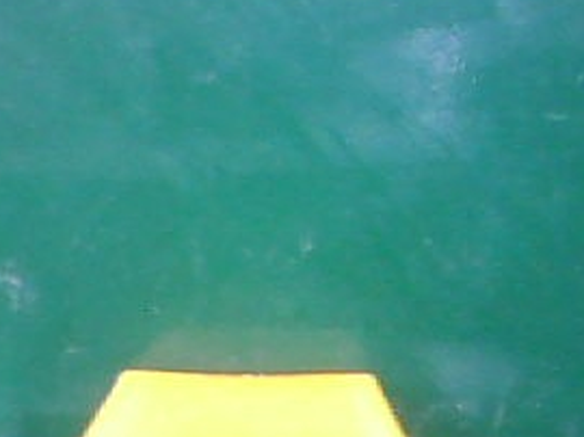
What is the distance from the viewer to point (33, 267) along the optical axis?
0.150 meters

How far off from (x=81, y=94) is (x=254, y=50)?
0.025 metres

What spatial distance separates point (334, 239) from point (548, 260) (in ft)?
0.098

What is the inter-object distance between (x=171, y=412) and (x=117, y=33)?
55 millimetres

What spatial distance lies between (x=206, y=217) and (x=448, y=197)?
3.4cm

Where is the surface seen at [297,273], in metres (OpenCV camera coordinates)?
(0.001, 0.008, 0.151)

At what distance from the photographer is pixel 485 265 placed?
0.151m

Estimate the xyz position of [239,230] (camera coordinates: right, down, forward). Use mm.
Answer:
(-8, 2, 150)

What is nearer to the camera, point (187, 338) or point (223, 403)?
point (223, 403)

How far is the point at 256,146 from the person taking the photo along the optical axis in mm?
149

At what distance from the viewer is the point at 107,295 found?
15.1cm

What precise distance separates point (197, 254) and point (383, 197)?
0.090 feet

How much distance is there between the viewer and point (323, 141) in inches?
5.87

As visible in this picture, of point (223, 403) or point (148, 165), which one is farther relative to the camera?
point (148, 165)

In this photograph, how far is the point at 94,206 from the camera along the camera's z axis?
0.490 feet

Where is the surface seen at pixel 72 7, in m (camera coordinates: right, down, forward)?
(-0.030, -0.029, 0.147)

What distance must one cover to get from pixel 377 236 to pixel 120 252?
1.43 inches

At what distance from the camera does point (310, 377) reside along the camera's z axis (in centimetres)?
14.9

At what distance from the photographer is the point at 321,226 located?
0.493 feet

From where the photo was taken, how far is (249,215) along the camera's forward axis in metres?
0.150
